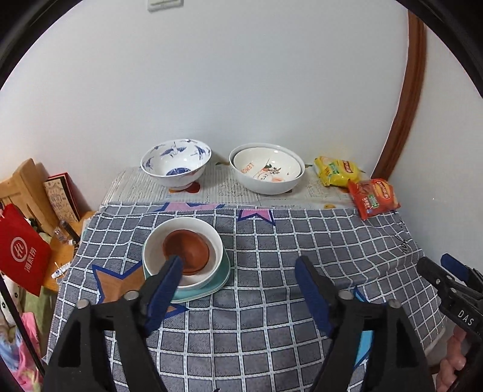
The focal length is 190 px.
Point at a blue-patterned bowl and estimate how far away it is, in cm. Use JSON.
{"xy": [176, 163], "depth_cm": 49.6}
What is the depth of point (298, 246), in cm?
35.4
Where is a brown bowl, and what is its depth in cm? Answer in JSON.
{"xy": [186, 251], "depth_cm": 27.8}
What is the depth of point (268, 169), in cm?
52.0
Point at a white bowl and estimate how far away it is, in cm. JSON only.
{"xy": [157, 243], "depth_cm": 26.9}
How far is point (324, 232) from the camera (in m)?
0.379
